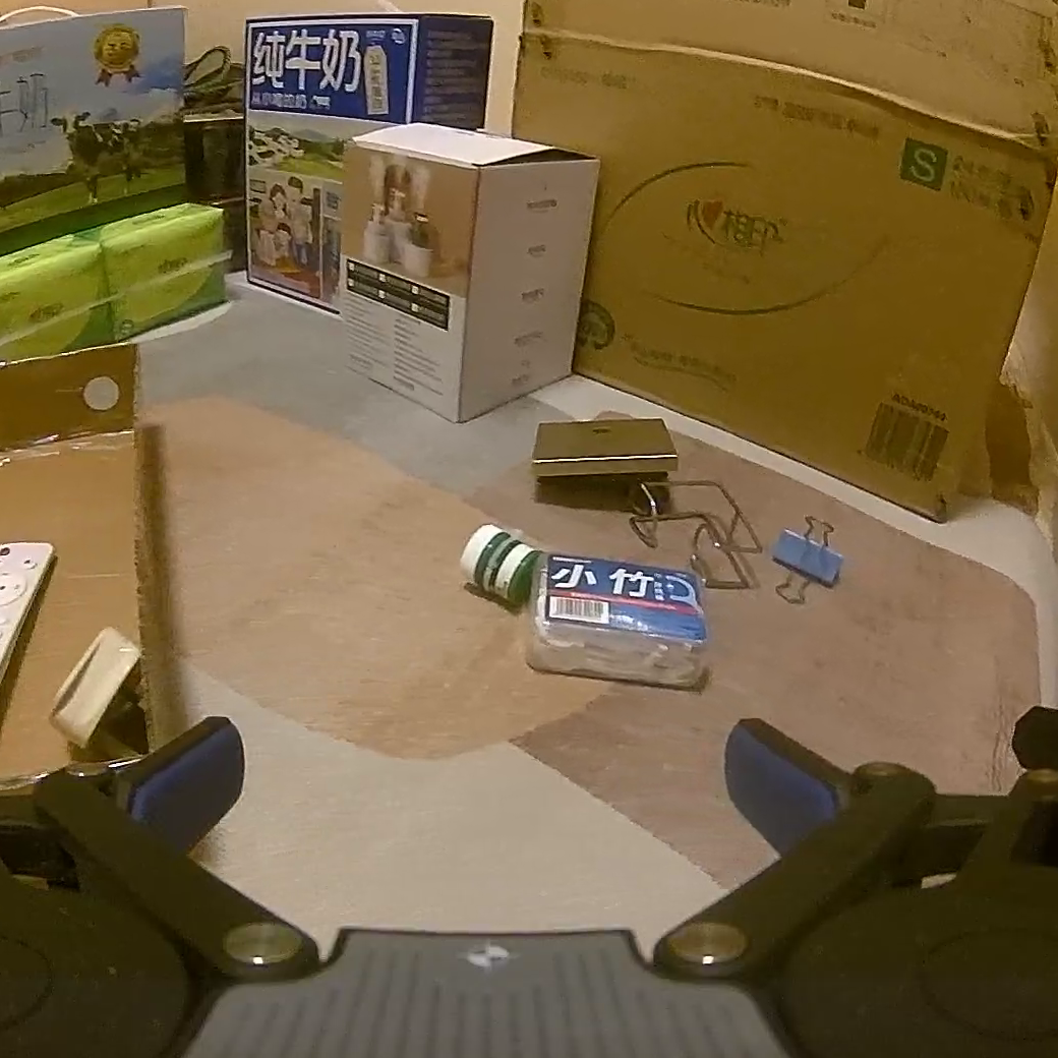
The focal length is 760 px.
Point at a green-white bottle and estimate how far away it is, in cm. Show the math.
Location: (500, 561)
Edge pixels: (484, 596), (516, 535)
Apparent size = √((516 - 484)² + (596 - 535)²) = 69 px
True size ≈ 3.5 cm
Depth = focal length · true size / apparent size = 760 · 3.5 / 69 = 38.6 cm
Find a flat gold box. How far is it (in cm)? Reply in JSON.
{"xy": [606, 449], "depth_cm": 45.5}
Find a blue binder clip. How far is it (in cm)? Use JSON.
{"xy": [810, 555], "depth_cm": 42.1}
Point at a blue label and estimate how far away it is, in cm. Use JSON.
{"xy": [622, 622], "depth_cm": 33.7}
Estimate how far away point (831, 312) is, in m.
0.465
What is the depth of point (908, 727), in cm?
33.4
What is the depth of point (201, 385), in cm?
54.7
